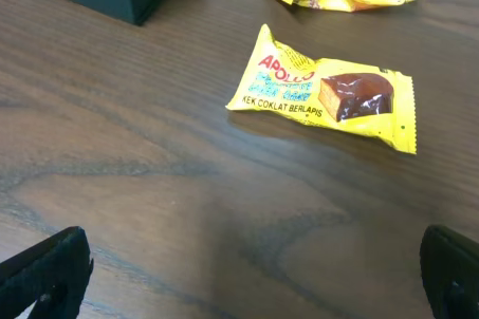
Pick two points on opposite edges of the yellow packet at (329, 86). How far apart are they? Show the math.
Physical span ≈ 10.2 cm
Endpoints: (247, 67), (413, 107)
Span in pixels = √((413 − 247)² + (107 − 67)²) = 171 px
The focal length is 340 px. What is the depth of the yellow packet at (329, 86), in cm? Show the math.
Distance from the camera = focal length × physical span / span in pixels = 340 × 10.2 / 171 = 20.3 cm
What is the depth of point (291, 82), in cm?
19.4
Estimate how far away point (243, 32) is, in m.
0.240
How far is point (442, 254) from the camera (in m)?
0.081
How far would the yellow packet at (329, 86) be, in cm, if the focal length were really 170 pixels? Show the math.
Distance from the camera = focal length × physical span / span in pixels = 170 × 10.2 / 171 = 10.1 cm
